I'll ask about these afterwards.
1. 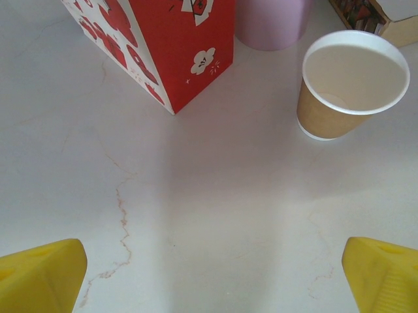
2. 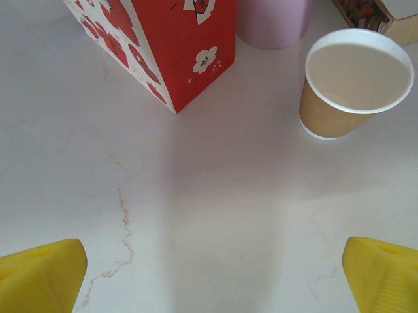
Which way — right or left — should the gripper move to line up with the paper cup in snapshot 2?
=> right
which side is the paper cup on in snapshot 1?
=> right
